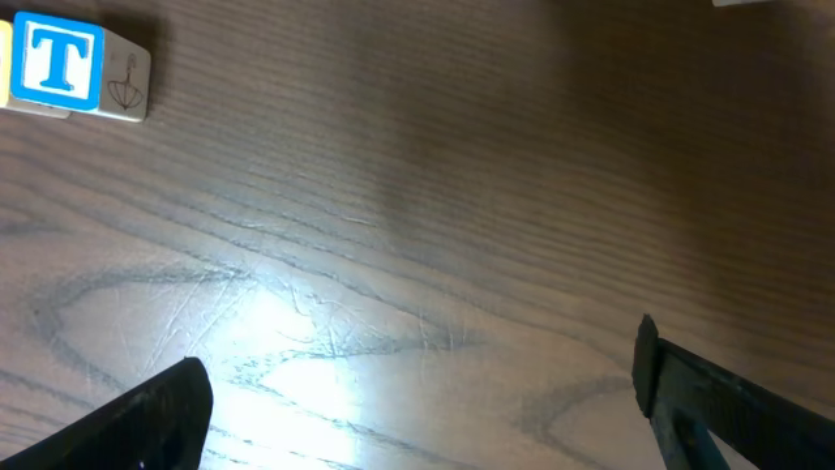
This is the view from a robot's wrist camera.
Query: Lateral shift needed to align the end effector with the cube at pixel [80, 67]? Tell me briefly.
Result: 4.6 in left, more or less.
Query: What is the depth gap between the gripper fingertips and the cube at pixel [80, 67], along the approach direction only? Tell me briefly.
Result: I'd say 3.4 in.
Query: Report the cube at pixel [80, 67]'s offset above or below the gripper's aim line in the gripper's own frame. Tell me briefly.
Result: Offset is 2.5 in up.
